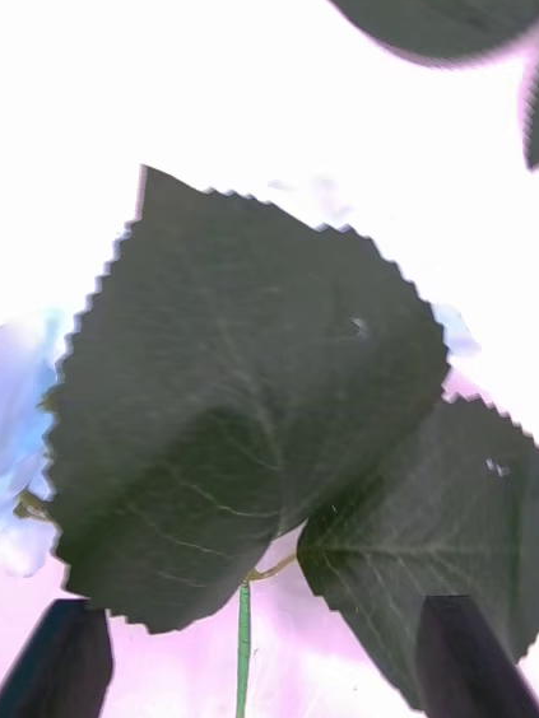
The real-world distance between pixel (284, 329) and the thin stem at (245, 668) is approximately 14.1 centimeters.
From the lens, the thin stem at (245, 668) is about 17.7 centimeters away.
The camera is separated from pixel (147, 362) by 9.1 centimeters.
